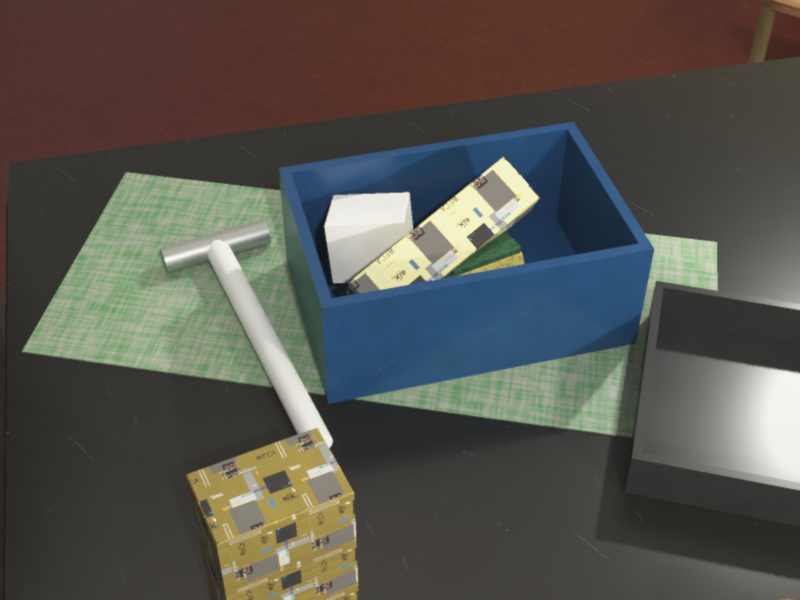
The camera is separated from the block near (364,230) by 1.093 meters.
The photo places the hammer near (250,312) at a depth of 1.113 meters.
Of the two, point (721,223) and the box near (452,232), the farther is point (721,223).
